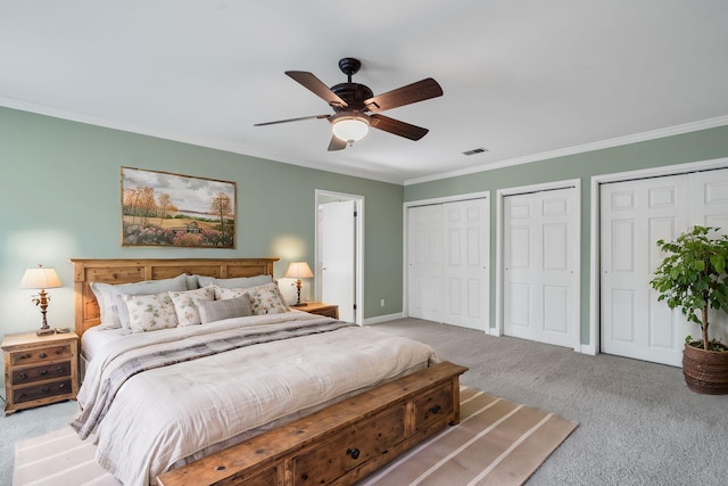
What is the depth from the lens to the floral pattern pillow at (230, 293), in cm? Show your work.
Opposite edges: (213, 290), (247, 293)
Physical size across the view ≈ 33.4 cm
Size in pixels = √((247 − 213)² + (293 − 290)²) = 34 px
Focal length ≈ 370 px
Distance = focal length × physical size / size in pixels = 370 × 33.4 / 34 = 363.5 cm
